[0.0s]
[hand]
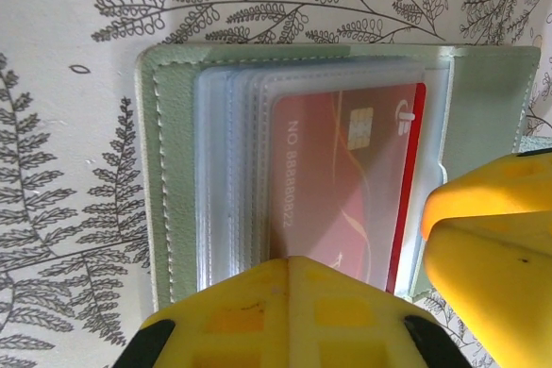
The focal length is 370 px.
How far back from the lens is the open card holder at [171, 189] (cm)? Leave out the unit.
8.4

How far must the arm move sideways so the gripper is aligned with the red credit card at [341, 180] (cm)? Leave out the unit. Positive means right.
+1.4

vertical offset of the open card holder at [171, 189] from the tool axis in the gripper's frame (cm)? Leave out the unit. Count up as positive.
+2.5

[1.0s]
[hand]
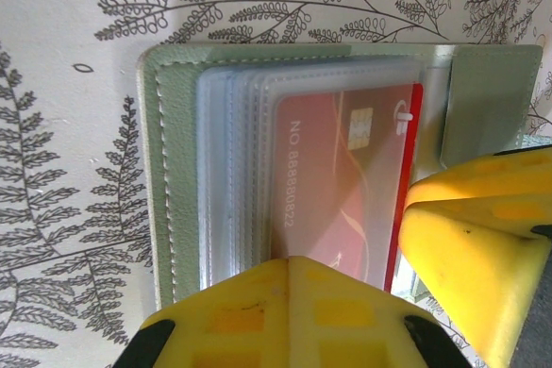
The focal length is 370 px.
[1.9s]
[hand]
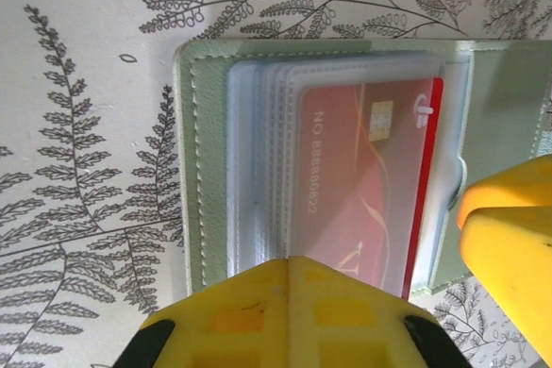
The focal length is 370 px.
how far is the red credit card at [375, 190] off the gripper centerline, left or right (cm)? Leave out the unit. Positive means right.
+2.6

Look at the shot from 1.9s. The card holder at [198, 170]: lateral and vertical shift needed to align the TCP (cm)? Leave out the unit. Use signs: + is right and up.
[-2.2, +2.7]

